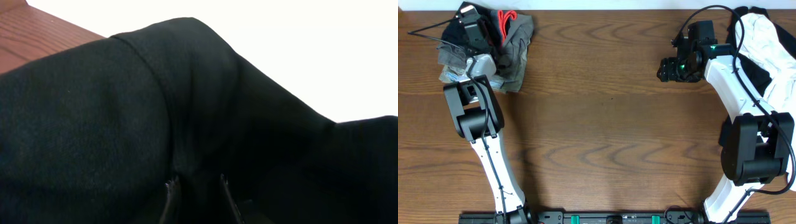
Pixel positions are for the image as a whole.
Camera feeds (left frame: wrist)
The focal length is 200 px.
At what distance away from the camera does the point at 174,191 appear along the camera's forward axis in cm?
7.0

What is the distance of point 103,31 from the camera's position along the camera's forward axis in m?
0.246

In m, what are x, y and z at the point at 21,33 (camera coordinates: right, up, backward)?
(-0.220, 0.097, -0.245)

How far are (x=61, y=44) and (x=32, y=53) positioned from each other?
0.100ft

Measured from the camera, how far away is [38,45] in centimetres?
23.4

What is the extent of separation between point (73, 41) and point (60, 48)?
19 mm

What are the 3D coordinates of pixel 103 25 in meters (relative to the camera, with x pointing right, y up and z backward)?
(-0.115, 0.103, -0.239)

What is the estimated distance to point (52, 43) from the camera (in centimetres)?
23.8

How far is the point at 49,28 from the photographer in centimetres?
25.7

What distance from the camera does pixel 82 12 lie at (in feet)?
0.791

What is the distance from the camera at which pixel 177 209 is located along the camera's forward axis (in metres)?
0.062

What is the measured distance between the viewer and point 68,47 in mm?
235

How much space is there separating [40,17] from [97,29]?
0.093 meters

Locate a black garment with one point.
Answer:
(93, 125)
